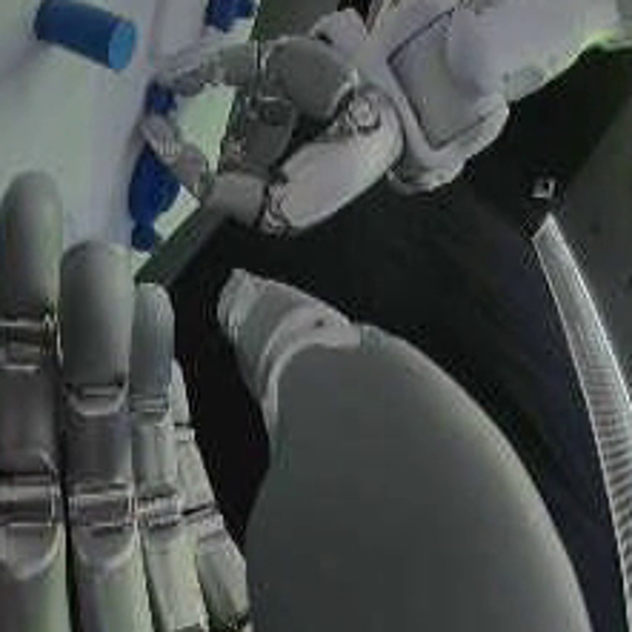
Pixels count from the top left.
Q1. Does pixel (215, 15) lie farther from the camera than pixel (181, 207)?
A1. No

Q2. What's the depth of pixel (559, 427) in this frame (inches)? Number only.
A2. 67.9

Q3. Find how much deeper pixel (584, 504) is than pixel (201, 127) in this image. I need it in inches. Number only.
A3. 44.2

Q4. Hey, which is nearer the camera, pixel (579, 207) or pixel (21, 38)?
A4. pixel (21, 38)

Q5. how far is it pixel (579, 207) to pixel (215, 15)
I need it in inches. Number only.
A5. 141.1

